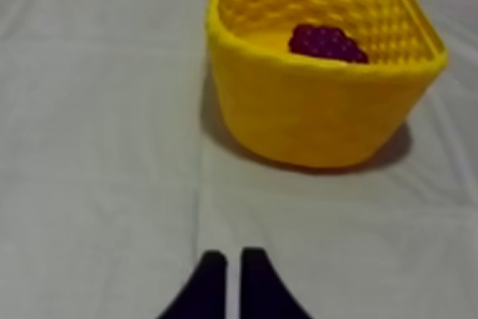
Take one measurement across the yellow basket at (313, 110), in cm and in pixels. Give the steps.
Actual size: about 15.6 cm
Opposite edges: (209, 39), (435, 77)
Size in pixels = sqrt((435 - 209)^2 + (77 - 39)^2) = 229 px
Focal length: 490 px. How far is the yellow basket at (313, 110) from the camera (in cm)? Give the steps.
Distance = focal length * actual size / size in pixels = 490 * 15.6 / 229 = 33.4 cm
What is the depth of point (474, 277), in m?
0.32
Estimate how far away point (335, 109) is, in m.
0.32
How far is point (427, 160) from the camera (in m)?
0.41
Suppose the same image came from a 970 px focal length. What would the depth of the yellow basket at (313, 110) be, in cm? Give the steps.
Distance = focal length * actual size / size in pixels = 970 * 15.6 / 229 = 66.1 cm
